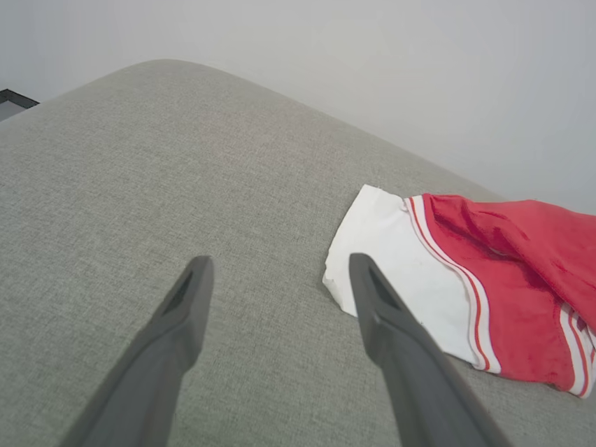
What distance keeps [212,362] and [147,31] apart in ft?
2.34

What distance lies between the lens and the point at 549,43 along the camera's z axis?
0.53 meters

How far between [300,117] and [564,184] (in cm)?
57.4

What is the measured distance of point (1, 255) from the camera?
194mm

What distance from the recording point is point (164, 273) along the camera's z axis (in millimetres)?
216

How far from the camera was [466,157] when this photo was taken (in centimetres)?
68.4

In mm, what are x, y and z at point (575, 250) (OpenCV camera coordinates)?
(247, 24, 310)

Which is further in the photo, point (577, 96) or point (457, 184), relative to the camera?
point (577, 96)

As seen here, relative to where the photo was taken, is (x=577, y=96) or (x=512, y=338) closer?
(x=512, y=338)

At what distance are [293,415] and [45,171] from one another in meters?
0.24

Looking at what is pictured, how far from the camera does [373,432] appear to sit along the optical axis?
0.646 ft

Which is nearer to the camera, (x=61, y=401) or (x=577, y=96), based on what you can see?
(x=61, y=401)

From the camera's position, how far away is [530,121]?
2.019ft

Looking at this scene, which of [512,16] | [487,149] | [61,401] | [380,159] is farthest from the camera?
[487,149]

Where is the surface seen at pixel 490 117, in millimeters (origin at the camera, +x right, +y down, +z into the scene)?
(350, -193, 627)

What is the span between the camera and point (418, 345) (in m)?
0.07

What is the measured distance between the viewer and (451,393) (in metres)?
0.06

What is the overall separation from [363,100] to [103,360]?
61.3cm

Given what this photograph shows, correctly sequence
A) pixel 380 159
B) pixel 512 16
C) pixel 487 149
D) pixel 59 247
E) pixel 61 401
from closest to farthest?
1. pixel 61 401
2. pixel 59 247
3. pixel 380 159
4. pixel 512 16
5. pixel 487 149

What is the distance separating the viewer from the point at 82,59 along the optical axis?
0.74 metres

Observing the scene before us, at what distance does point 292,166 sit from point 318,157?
0.137ft

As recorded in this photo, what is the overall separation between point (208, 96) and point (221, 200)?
18.9cm

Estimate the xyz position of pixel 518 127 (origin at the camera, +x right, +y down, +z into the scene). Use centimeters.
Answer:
(40.2, -17.5, 62.6)
